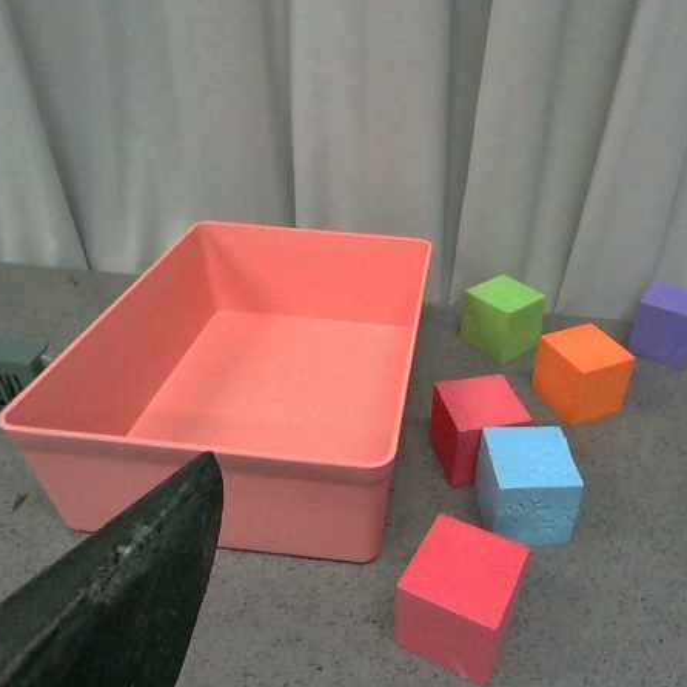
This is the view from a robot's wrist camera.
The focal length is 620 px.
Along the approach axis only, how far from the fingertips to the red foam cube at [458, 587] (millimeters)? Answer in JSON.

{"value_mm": 151}

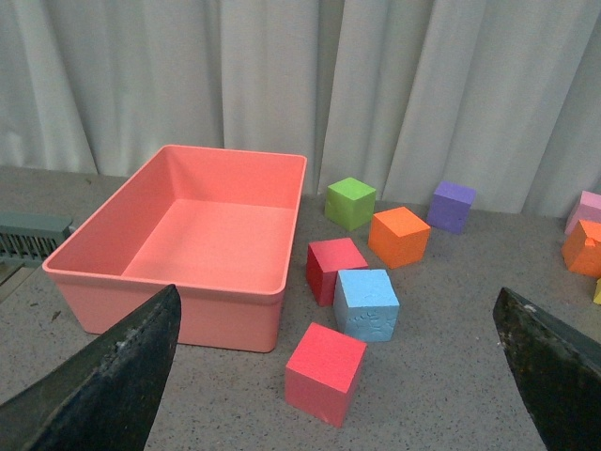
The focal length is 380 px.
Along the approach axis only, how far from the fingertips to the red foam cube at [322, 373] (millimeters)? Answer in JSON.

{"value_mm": 145}

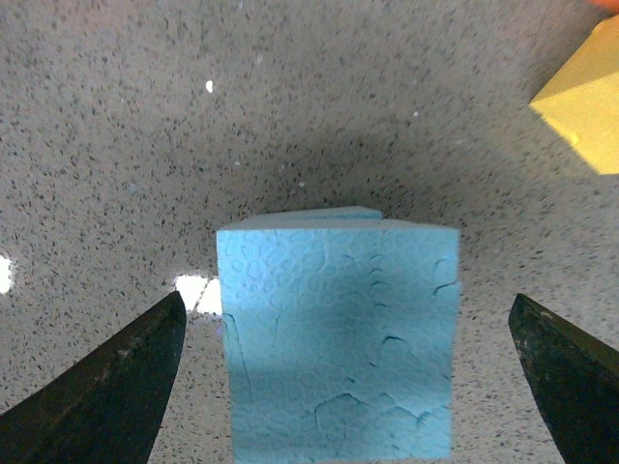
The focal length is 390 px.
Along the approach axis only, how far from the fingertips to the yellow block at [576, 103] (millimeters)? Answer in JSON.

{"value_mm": 117}

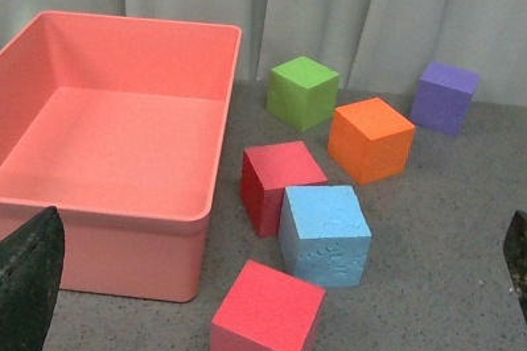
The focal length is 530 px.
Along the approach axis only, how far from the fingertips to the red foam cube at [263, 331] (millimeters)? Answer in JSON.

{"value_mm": 145}

